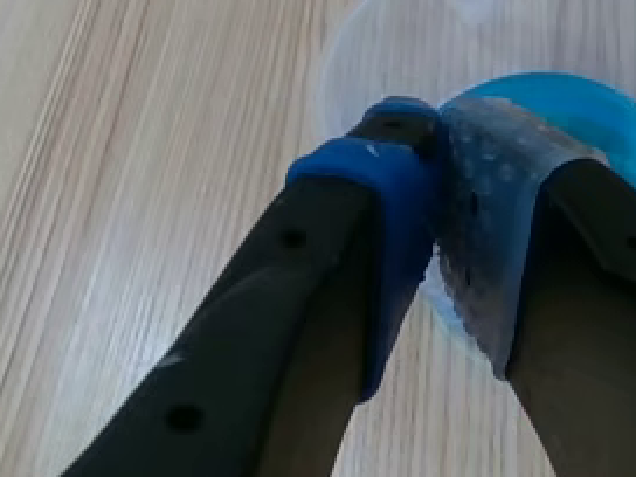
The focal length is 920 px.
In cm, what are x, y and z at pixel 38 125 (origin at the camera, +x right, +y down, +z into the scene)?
(-11.0, -4.5, 36.4)

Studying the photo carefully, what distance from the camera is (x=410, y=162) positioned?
10.7 centimetres

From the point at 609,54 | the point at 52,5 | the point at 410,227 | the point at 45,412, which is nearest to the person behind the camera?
the point at 410,227

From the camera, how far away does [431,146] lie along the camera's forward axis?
0.115 meters

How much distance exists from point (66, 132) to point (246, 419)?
1.021ft

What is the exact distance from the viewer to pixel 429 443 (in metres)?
0.260

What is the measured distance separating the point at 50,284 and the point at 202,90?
9.0 centimetres

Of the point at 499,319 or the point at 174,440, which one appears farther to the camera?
the point at 499,319

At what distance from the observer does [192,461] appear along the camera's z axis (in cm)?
6.4

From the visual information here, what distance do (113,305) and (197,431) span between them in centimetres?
25.4

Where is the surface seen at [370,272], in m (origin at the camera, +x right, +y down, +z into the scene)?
(0.006, 0.003, 0.099)

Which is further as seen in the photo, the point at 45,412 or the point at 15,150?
the point at 15,150

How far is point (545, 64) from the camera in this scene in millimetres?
258

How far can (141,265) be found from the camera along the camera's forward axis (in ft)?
1.042

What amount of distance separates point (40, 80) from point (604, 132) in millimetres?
234

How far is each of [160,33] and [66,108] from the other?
48 millimetres

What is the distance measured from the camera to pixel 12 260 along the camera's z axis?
334mm

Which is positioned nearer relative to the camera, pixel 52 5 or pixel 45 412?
pixel 45 412

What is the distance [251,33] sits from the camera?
357mm

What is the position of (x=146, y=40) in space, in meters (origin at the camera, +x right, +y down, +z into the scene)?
(-0.070, -0.081, 0.371)

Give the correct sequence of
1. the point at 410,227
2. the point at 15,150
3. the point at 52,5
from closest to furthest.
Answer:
the point at 410,227
the point at 15,150
the point at 52,5

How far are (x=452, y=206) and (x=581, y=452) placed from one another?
0.037 metres

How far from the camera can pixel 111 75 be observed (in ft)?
1.204
